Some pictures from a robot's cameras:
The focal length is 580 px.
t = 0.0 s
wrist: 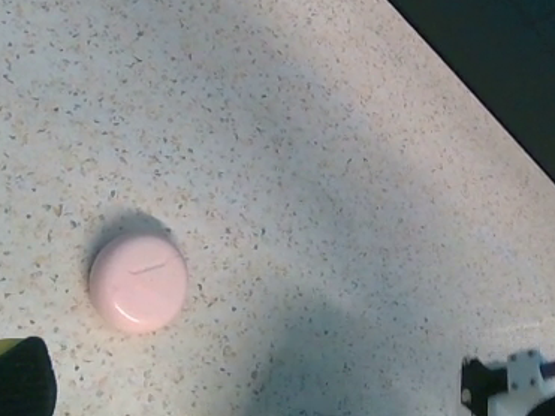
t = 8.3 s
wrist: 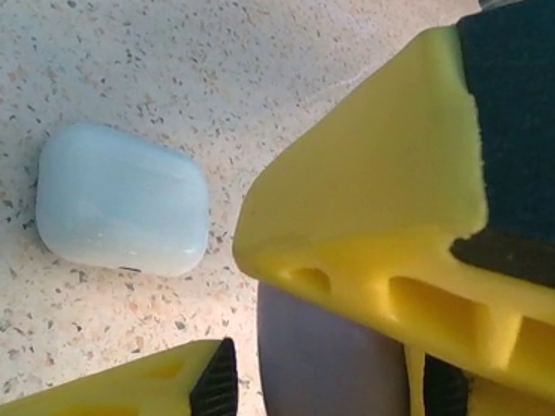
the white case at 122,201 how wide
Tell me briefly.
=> About 5.6 centimeters, judging by the image.
